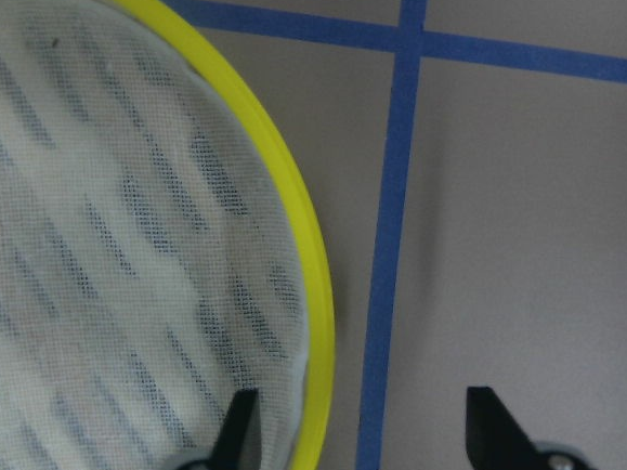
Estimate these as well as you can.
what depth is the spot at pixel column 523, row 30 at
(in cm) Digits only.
19.1
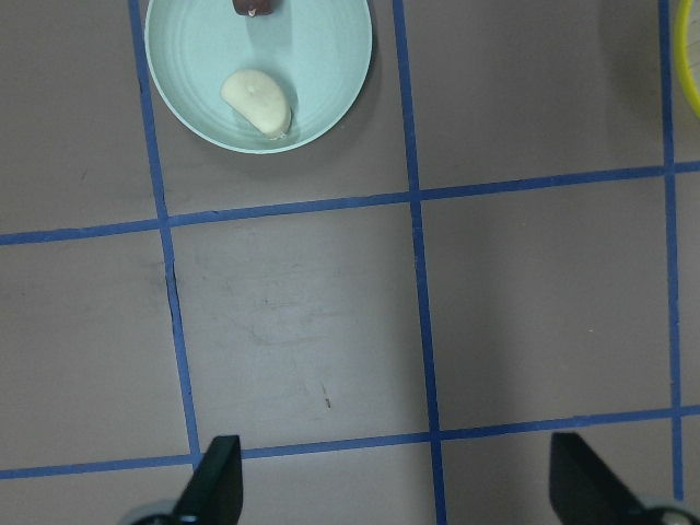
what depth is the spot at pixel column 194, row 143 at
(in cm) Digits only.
47.7
